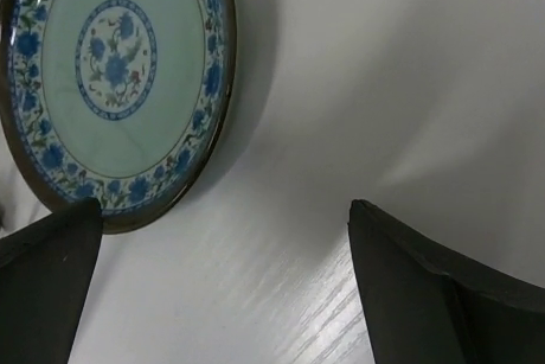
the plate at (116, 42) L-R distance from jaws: left 5.0 cm
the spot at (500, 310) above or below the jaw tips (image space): below
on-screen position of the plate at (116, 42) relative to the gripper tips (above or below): above
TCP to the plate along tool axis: 8.9 cm
